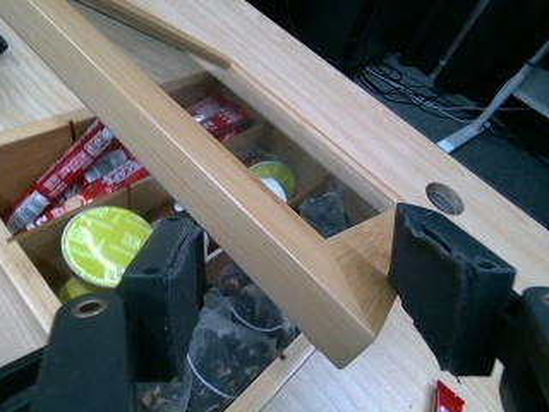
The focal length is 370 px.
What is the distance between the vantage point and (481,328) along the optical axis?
0.230 feet

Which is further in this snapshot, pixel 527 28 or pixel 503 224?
pixel 527 28

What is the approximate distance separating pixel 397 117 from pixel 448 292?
1.616 ft

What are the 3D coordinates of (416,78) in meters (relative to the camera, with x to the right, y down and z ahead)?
(0.790, -0.714, 2.093)

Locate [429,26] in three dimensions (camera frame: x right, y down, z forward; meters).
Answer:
(0.828, -0.957, 1.997)

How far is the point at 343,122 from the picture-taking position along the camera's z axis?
479mm

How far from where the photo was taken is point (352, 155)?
0.442 metres

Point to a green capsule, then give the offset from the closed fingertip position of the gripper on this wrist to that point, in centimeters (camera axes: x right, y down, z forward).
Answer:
(105, 246), offset (-10.2, 1.4, 9.5)

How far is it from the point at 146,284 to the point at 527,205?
6.324ft

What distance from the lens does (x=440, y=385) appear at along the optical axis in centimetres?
28.3

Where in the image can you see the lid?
(187, 163)

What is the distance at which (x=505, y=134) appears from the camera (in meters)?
1.939

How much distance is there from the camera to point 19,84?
361 mm

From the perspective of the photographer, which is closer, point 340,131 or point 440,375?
point 440,375

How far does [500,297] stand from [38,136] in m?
0.267

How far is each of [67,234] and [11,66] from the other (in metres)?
0.281

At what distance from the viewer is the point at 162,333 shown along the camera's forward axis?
69 mm

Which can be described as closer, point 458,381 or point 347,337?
point 347,337

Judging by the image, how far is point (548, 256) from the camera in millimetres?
429
